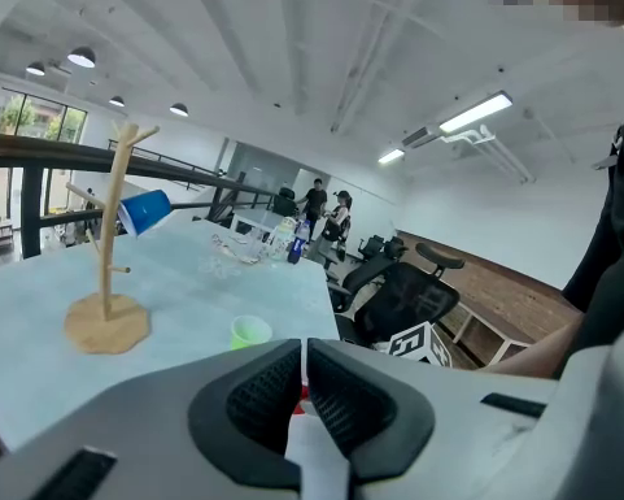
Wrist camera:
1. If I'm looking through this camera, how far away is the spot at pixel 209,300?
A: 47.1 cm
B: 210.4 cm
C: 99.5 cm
A
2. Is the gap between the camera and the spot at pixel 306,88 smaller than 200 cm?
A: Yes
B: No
B
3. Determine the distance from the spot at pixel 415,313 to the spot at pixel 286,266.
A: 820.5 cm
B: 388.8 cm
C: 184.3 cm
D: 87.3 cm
D
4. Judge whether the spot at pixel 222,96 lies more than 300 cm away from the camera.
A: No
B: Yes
B
